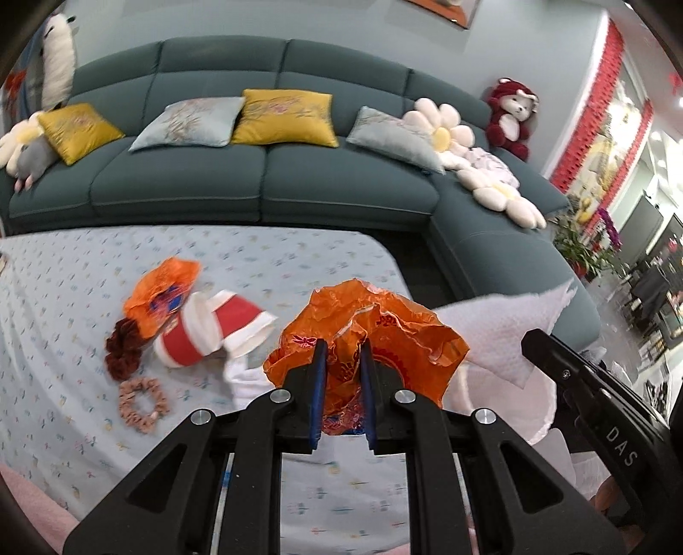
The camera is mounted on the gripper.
### how far is it the surface at x=389, y=113 to the surface at x=230, y=433
No need to be exact.
154 centimetres

### Nearer to camera: the surface at x=230, y=433, or the surface at x=120, y=292?
the surface at x=230, y=433

### The surface at x=368, y=468 from the surface at x=429, y=368, distance? No need to be exact.
22 centimetres

### The surface at x=368, y=468 is how far from the camera? No need to be exact.
26 centimetres

### the surface at x=429, y=368 or the surface at x=393, y=55 nearer to camera
the surface at x=429, y=368

### how far apart the surface at x=393, y=55 and the surface at x=256, y=484
No need to be exact.
179 centimetres

